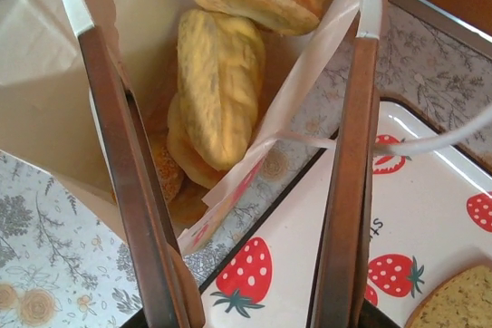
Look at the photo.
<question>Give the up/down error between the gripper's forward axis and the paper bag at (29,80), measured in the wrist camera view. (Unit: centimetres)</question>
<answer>4.2 cm up</answer>
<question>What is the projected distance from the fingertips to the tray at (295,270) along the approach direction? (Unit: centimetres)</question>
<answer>About 23.5 cm</answer>
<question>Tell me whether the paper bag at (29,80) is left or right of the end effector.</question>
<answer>Left</answer>
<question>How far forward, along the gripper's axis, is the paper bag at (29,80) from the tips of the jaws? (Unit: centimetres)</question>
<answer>About 11.3 cm</answer>
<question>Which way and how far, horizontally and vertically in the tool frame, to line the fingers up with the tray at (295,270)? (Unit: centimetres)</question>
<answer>5.0 cm to the right / 17.9 cm down</answer>
